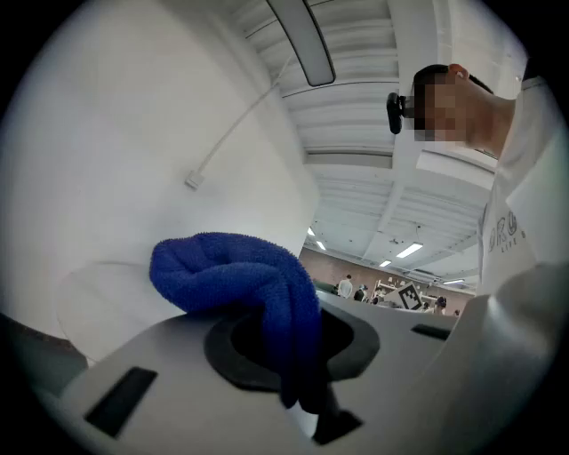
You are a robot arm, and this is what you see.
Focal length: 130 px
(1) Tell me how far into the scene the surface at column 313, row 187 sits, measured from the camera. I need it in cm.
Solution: approx. 212.5 cm
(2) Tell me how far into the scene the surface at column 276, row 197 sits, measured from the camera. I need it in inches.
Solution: approx. 55.0 in
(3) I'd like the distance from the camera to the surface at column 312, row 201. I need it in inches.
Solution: approx. 87.1 in
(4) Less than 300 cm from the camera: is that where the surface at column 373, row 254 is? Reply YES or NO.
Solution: NO
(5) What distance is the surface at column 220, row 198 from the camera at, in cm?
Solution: approx. 87.6 cm
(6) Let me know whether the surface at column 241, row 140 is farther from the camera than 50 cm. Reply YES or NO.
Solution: YES
